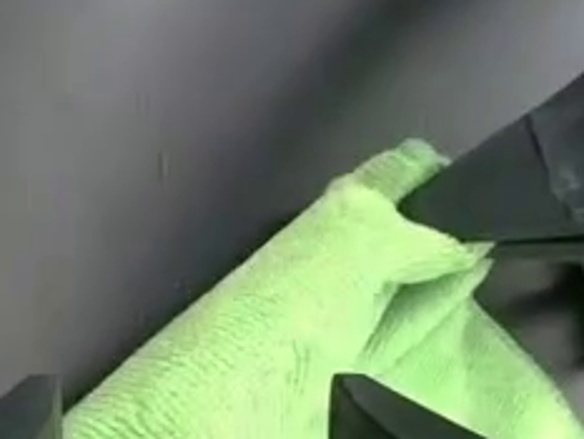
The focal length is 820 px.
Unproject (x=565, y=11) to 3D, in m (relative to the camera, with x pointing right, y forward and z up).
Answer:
(0.115, 0.393, 0.090)

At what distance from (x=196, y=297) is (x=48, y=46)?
74 millimetres

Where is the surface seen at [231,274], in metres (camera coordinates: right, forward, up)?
(-0.015, 0.199, -0.014)

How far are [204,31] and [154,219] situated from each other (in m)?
0.070

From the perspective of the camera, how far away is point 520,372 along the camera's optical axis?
0.848 ft

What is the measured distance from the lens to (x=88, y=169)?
19.3cm

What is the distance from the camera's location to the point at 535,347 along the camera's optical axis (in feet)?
0.897

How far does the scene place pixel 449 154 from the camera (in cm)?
29.0

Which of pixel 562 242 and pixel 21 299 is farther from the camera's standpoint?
pixel 562 242

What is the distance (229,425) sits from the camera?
15.8 centimetres

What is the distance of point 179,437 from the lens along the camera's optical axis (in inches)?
5.94

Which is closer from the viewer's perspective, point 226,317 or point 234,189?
point 226,317

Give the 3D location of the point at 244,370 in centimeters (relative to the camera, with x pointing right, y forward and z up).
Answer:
(-1.0, 16.5, -3.1)

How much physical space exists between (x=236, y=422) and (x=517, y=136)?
11.2 centimetres

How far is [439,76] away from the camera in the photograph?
308 millimetres

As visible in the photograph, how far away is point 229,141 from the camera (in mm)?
228

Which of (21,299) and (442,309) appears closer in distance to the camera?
(21,299)

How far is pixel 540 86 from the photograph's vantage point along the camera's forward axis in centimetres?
34.9

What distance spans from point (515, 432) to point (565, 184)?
7.4 cm

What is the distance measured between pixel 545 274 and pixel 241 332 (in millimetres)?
158

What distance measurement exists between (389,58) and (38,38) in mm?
134
